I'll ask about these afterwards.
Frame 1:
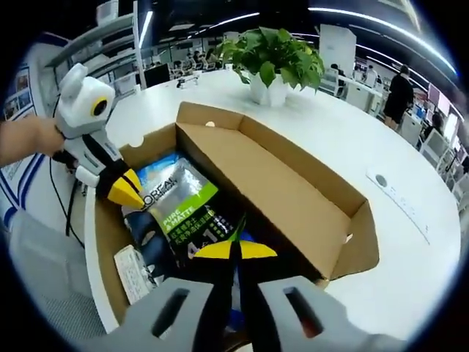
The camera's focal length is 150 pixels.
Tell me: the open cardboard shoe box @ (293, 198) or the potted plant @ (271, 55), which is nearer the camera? the open cardboard shoe box
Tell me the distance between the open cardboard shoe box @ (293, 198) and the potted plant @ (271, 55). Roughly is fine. 42 cm
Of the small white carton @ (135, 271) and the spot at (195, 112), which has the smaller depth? the small white carton @ (135, 271)
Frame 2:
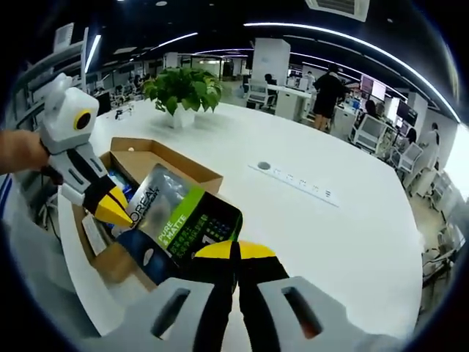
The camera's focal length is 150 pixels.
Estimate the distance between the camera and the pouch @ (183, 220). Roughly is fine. 15 cm
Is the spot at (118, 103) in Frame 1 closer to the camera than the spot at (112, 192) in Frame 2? no
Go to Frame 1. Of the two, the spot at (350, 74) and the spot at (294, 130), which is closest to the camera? the spot at (294, 130)
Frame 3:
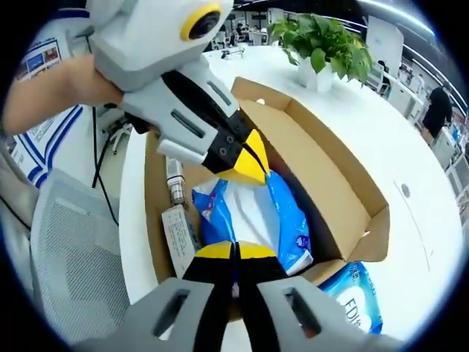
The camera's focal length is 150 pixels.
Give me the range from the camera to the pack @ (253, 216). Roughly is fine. 13 cm
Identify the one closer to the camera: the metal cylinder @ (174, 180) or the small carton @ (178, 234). the small carton
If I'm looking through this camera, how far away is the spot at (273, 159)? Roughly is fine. 17 cm
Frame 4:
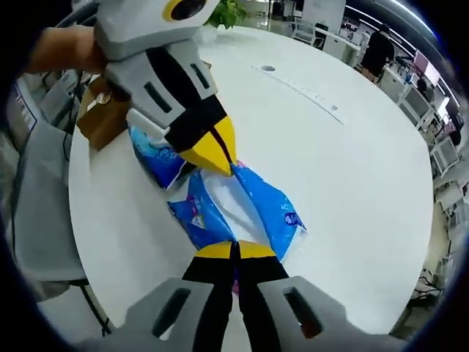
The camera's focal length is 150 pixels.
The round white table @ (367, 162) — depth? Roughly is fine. 21 cm
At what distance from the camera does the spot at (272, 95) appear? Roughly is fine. 29 cm
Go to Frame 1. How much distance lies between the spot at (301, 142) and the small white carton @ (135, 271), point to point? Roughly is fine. 39 cm
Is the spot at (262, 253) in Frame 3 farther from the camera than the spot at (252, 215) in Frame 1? no
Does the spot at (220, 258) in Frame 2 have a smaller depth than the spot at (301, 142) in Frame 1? yes
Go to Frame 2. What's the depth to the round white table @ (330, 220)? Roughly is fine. 31 cm
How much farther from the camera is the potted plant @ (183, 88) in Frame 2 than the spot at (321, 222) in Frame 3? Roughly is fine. 41 cm
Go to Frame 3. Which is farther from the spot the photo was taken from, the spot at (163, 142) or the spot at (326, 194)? the spot at (326, 194)
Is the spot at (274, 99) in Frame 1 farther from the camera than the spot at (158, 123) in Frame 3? yes
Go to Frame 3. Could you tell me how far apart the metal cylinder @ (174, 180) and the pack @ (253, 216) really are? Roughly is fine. 15 cm
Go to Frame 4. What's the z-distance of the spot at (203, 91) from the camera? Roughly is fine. 11 cm
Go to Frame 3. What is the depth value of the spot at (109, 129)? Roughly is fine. 158 cm
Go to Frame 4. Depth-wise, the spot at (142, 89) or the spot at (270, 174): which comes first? the spot at (142, 89)
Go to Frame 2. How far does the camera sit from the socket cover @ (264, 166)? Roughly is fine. 46 cm
